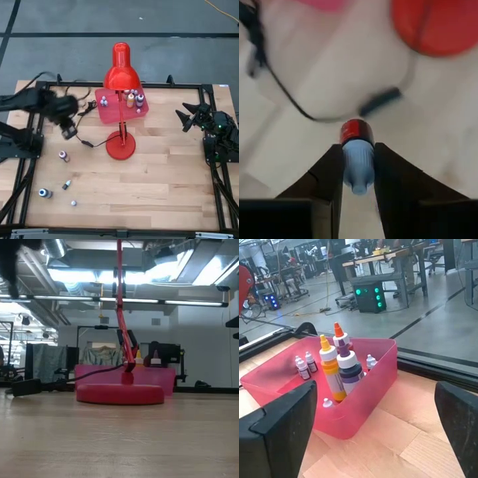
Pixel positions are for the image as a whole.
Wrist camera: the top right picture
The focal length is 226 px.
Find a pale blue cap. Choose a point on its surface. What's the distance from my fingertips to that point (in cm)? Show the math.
Where the fingertips would meet: at (359, 155), depth ≈ 11.0 cm
Pale blue cap: at (356, 155), depth ≈ 9.7 cm
Forward = object depth − fingertip depth = 9.7 − 11.0 = -1.3 cm
Right of the fingertips ≈ -0.2 cm
Down from the fingertips ≈ -0.2 cm
Total distance = √(forward² + right² + down²) = √((-1.3)² + (-0.2)² + (-0.2)²) = 1.3 cm
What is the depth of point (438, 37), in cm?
28.9
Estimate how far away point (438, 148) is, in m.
0.317
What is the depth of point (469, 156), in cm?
31.9
